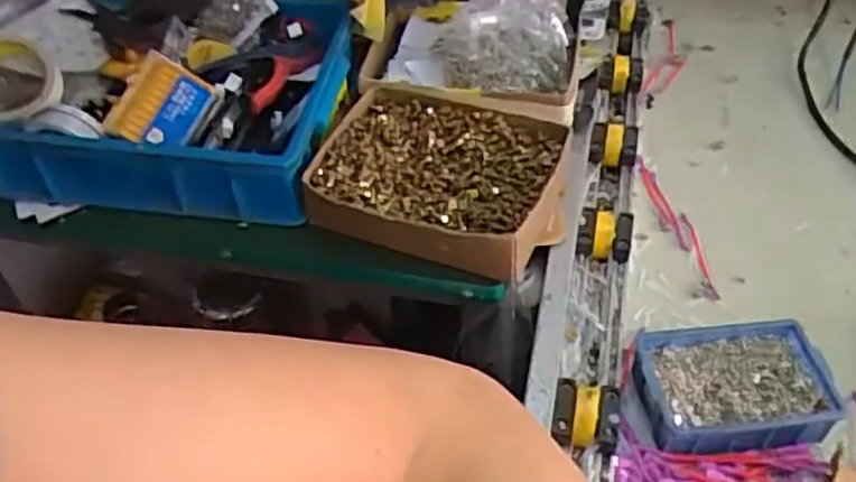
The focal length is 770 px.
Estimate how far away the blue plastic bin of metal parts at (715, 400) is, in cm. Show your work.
Opposite edges: (638, 397), (834, 380)
True size ≈ 16.4 cm
Size in the image = √((834 - 638)² + (397 - 380)²) = 197 px
Distance = focal length × true size / size in the image = 770 × 16.4 / 197 = 64.1 cm
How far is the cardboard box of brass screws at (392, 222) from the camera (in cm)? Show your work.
Opposite edges: (302, 175), (562, 214)
True size ≈ 24.6 cm
Size in the image = √((562 - 302)² + (214 - 175)²) = 263 px
Distance = focal length × true size / size in the image = 770 × 24.6 / 263 = 72.0 cm
